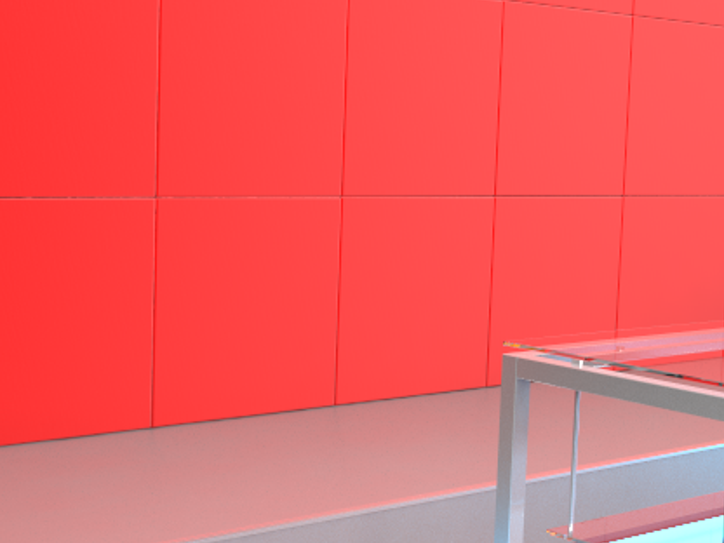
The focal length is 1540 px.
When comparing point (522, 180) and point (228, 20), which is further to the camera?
point (522, 180)

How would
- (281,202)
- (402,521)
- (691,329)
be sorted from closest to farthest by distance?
(691,329), (402,521), (281,202)

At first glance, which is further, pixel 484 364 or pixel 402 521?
pixel 484 364

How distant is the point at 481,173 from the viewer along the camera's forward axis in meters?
3.93

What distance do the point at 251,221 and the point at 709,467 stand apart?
3.80 feet

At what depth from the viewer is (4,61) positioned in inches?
122

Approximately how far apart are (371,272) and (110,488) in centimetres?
107

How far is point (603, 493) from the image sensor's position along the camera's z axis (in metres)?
3.14

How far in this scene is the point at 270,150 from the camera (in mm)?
3515

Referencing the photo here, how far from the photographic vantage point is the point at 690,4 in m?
4.38

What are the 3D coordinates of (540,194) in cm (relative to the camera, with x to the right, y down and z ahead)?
(47, -21, 407)

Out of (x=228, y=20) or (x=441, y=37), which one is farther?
(x=441, y=37)

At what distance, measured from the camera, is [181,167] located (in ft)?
11.1

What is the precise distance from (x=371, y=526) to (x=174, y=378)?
0.82 meters

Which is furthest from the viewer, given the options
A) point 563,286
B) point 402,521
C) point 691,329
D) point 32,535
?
point 563,286

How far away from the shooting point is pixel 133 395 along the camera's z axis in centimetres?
335

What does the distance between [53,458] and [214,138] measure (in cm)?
79

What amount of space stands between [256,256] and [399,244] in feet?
1.38

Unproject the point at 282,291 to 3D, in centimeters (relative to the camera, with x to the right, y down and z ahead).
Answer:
(-18, 5, 358)

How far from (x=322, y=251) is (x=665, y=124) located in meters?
1.26

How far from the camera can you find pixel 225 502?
109 inches

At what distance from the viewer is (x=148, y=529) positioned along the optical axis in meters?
2.58

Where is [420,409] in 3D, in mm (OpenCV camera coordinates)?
(140, 331, 3690)
